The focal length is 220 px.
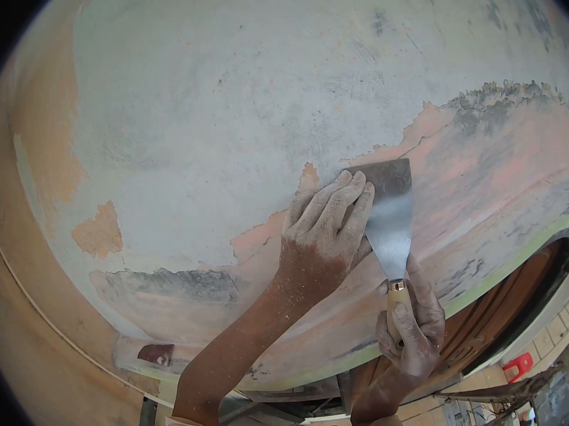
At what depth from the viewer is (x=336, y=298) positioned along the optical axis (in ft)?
1.03

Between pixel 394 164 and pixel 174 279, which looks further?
pixel 174 279

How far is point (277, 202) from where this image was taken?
9.14 inches

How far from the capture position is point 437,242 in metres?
0.26

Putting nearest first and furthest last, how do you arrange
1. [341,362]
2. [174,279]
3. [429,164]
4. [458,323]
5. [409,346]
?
[409,346] → [429,164] → [341,362] → [174,279] → [458,323]

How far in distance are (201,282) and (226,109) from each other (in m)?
0.24

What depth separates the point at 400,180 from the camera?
19.4cm

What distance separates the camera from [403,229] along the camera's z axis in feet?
0.62

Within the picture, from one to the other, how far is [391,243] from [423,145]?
0.369 ft

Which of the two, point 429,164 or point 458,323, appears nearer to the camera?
point 429,164

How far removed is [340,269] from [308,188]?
0.09 metres

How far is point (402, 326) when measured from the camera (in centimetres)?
15.9

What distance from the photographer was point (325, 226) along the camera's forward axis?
0.17m

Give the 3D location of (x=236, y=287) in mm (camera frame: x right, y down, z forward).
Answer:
(-72, 109, 301)

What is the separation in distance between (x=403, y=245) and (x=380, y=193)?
0.06 meters

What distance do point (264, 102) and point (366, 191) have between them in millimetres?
125

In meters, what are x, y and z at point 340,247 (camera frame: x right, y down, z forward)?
(0.045, 0.028, 0.170)

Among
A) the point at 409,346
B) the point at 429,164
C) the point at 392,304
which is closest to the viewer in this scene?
the point at 409,346

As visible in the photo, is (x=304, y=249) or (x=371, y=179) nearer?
(x=304, y=249)

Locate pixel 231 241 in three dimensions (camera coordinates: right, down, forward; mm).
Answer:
(-65, 34, 259)

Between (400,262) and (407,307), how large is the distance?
47 millimetres

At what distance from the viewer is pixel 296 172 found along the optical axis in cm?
21.5

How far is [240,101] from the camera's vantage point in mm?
178
